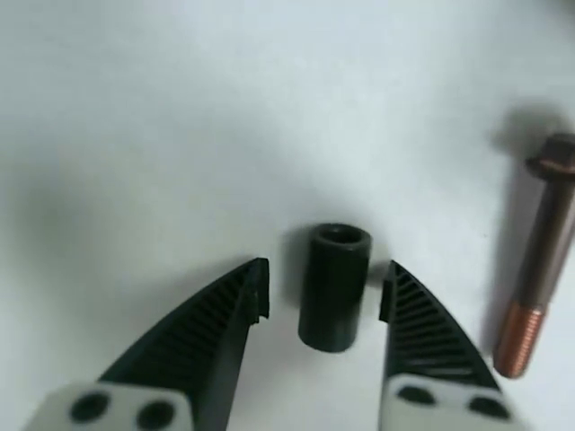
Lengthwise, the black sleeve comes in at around 40 mm.
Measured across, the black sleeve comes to 18 mm.
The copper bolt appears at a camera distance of 122 mm.
